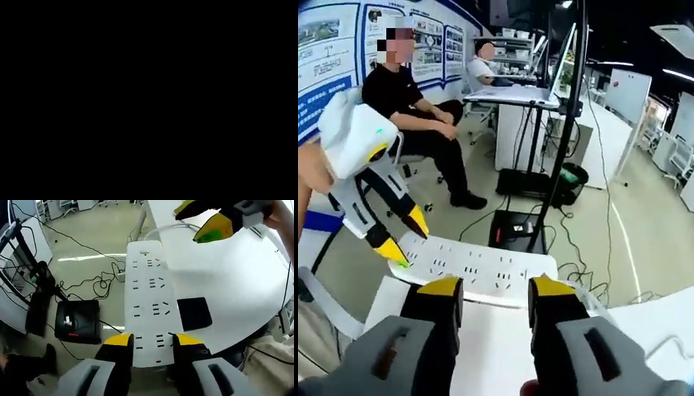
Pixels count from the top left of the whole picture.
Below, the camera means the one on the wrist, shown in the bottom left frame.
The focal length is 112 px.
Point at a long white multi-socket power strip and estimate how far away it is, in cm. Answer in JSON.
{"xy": [149, 296], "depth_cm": 15.5}
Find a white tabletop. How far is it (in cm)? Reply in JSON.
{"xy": [230, 281], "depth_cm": 21.2}
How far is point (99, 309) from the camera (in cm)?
87.1
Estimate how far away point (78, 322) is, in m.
0.720
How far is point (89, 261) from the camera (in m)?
1.174
